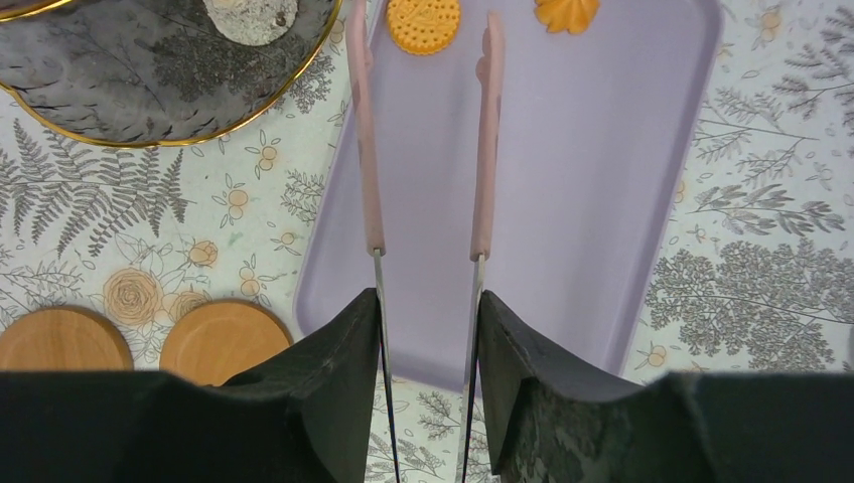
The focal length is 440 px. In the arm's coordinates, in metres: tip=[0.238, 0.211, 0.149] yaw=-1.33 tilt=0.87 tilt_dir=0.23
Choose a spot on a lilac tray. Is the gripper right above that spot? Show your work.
Lilac tray: pixel (603, 88)
Where the gripper would land: (429, 271)
Offset right in the picture ≈ 0.118 m
Offset up in the picture ≈ 0.123 m
Picture right, in the arm's axes = (cos(yaw), sin(yaw)) = (cos(-1.33), sin(-1.33)) = (0.238, -0.971)
Picture up, in the arm's axes = (-sin(yaw), cos(yaw)) = (0.971, 0.238)
Move = offset right × picture right + offset up × picture up = 0.118 × (0.238, -0.971) + 0.123 × (0.971, 0.238) = (0.148, -0.085) m
New position = tip + move = (0.238, 0.211) + (0.148, -0.085) = (0.386, 0.126) m
Length of the move = √(0.148² + (-0.085)²) = 0.171 m
Lined up (within 0.02 m)? 0.171 ≥ 0.02, so no
